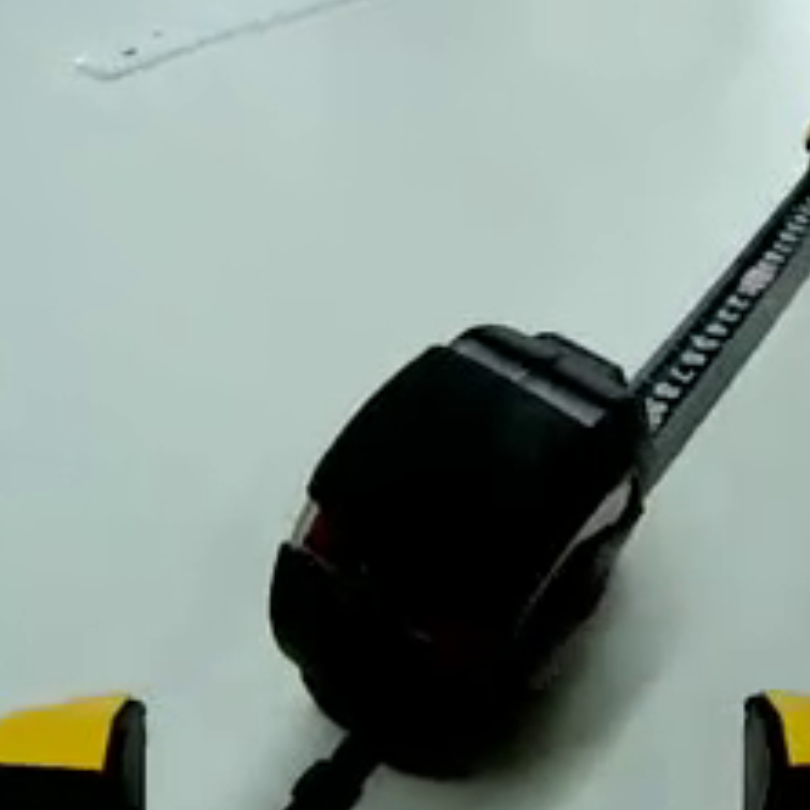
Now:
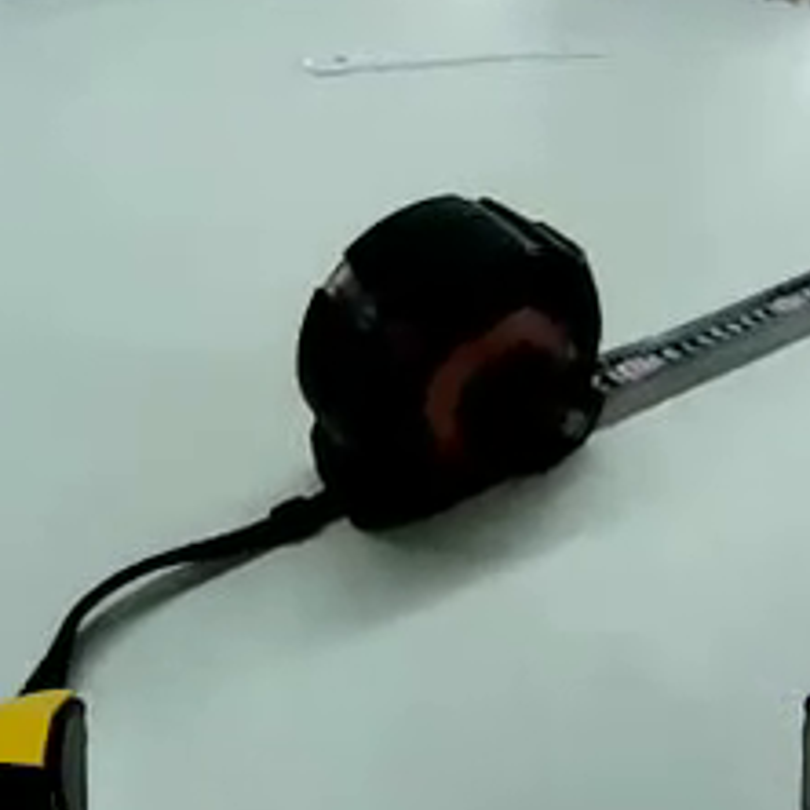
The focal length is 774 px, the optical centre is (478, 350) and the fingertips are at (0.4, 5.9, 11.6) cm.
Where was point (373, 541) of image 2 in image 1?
[431, 789]
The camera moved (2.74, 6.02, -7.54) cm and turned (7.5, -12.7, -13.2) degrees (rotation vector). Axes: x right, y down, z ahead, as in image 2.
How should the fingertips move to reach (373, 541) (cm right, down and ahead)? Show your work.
In image 1: (431, 789)
Lens distortion: too large to triangulate
Depth: about 21.9 cm
Right of the camera: about -3.1 cm
Down from the camera: about 5.6 cm
Offset = (right, down, depth) - fingertips = (-3.1, 5.6, 21.9) - (0.4, 5.9, 11.6) = (-3.5, -0.3, 10.3) cm
Between the fingers? no
